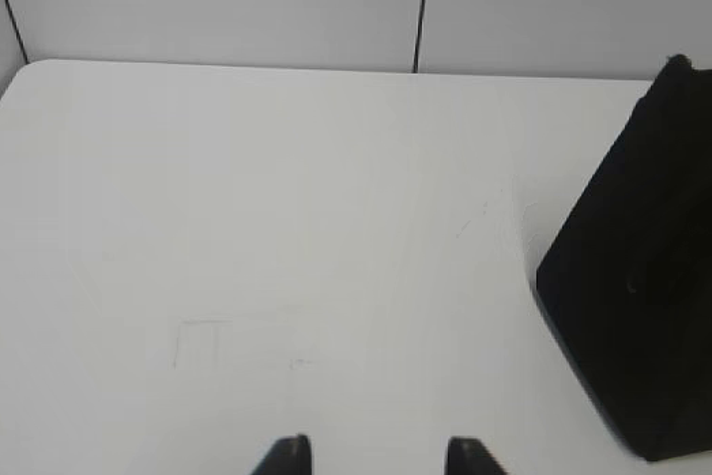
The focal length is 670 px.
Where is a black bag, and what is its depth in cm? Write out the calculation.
Position in the image: (667, 278)
Edge pixels: (667, 64), (667, 456)
Size in the image = 456 - 64 = 392 px
Actual size: about 22.0 cm
Depth = focal length * actual size / size in the image = 670 * 22.0 / 392 = 37.6 cm
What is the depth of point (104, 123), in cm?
61.6
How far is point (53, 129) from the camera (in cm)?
60.6
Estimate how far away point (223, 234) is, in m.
0.517
